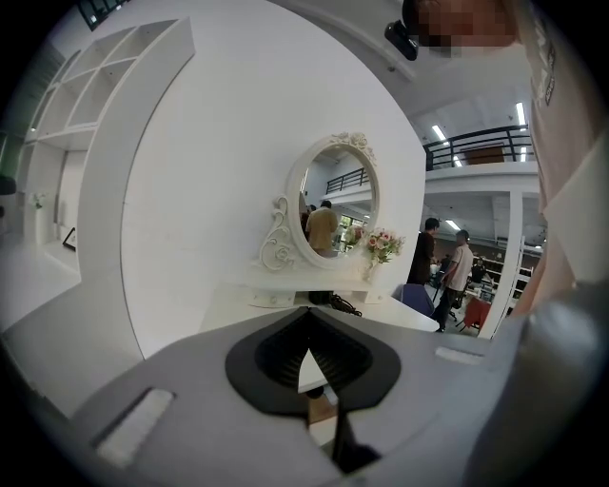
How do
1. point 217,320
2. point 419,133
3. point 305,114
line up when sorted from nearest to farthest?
point 217,320 → point 305,114 → point 419,133

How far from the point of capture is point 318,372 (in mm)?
258

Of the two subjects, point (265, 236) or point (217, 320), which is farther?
point (265, 236)

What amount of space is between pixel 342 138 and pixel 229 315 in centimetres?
84.8

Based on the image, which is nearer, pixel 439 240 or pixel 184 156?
pixel 184 156

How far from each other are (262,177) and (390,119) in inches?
40.24

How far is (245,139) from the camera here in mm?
493

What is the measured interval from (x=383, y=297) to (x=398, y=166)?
85.5 cm

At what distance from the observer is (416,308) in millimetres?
929

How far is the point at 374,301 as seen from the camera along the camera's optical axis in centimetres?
68.4

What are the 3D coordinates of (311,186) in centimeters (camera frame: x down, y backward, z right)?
(-24.6, -64.4, 2.4)

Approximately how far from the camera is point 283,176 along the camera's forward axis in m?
0.574

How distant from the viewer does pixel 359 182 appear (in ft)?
2.443

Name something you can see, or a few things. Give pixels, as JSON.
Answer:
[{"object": "oval mirror", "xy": [333, 204]}]

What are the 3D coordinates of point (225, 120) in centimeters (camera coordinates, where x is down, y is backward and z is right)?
(-49.9, -44.7, -33.9)

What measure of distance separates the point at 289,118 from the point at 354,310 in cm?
87.2

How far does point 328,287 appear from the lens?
1.887 ft

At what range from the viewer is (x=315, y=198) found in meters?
0.667
